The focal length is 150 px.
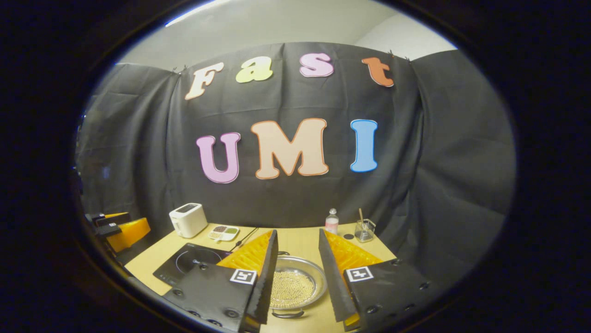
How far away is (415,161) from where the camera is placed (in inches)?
26.58

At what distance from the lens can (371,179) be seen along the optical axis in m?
0.73

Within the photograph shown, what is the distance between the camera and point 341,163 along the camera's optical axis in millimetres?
723

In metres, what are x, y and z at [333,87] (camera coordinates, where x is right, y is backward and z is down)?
(0.199, -0.660, -0.503)

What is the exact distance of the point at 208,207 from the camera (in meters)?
0.76

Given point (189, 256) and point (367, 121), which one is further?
point (367, 121)

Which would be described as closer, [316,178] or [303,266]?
[303,266]

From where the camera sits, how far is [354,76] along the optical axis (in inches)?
25.35

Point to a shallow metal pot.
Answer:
(295,283)

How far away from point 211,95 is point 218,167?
49.2 cm

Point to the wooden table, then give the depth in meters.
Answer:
(295,243), 0.621 meters

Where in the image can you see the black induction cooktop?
(189, 261)

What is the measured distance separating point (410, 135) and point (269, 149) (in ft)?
2.69

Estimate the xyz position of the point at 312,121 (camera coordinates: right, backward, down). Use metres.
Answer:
(0.083, -0.687, -0.270)

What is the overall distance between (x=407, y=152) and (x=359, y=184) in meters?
0.39

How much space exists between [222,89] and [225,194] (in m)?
0.68

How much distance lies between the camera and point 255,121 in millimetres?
684

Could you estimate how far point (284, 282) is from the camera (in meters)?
0.36

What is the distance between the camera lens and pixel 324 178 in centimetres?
73.4
